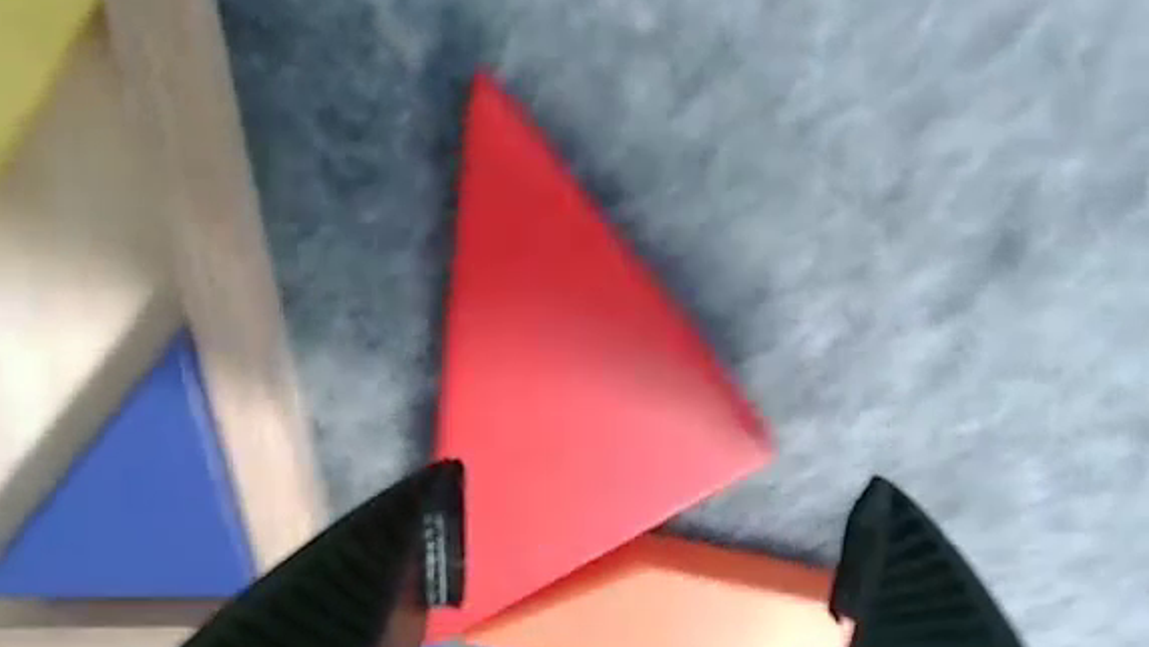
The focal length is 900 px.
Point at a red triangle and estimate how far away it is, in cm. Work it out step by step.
Location: (593, 418)
Edges: (444, 358), (719, 369)
Apparent size = sqrt((719 - 444)**2 + (369 - 358)**2) = 275 px
Actual size ~ 3.9 cm
Depth = focal length * actual size / apparent size = 900 * 3.9 / 275 = 12.8 cm
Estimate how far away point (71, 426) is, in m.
0.141
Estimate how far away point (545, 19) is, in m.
0.111
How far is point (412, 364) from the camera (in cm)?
13.5
